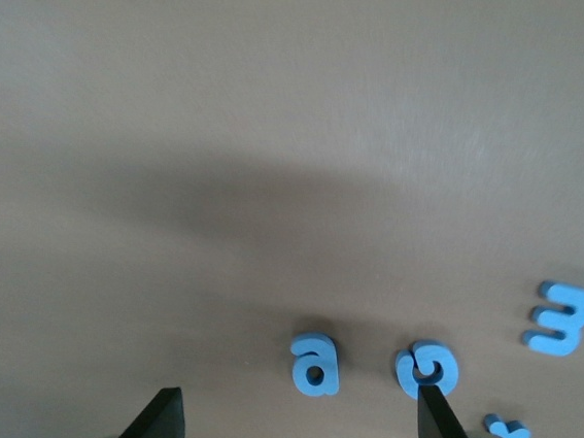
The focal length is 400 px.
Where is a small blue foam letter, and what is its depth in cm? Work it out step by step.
Location: (316, 363)
Endpoints: (312, 333), (317, 396)
Size in pixels = sqrt((317 - 312)**2 + (396 - 333)**2) = 63 px
True size ~ 3.5 cm
Depth = focal length * true size / size in pixels = 400 * 3.5 / 63 = 22.2 cm
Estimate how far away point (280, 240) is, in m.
0.202
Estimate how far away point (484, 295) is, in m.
0.204
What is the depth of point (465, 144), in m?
0.190
